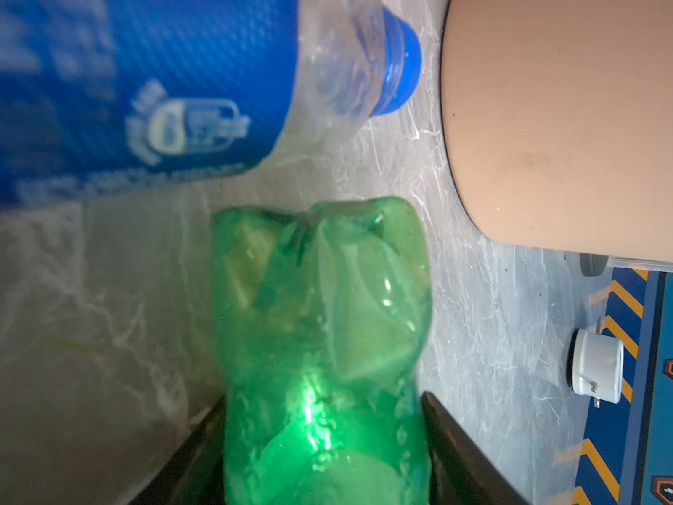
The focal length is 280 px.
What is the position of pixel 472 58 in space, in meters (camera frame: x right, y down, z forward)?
(0.070, -0.093, 0.146)

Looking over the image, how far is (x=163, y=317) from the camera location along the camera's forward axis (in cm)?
8.3

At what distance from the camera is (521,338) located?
0.922ft

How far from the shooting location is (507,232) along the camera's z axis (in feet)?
0.613

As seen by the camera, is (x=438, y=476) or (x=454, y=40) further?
(x=454, y=40)

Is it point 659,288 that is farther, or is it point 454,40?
point 659,288

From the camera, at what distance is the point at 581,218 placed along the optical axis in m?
0.145

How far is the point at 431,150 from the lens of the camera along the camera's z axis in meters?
0.163

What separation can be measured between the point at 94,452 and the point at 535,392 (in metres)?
0.391

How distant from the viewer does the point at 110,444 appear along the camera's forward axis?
7.7 cm

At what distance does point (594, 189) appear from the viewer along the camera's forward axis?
5.14 inches

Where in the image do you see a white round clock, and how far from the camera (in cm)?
(597, 367), 38.6 cm

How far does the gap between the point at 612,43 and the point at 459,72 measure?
0.060 m

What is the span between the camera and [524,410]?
304mm

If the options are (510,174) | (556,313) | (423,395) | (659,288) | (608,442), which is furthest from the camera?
(659,288)

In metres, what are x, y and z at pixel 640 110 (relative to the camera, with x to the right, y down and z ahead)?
(0.112, -0.049, 0.107)

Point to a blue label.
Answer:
[110,87]

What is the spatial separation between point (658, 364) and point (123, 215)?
0.869 meters

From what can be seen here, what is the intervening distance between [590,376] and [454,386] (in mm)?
324
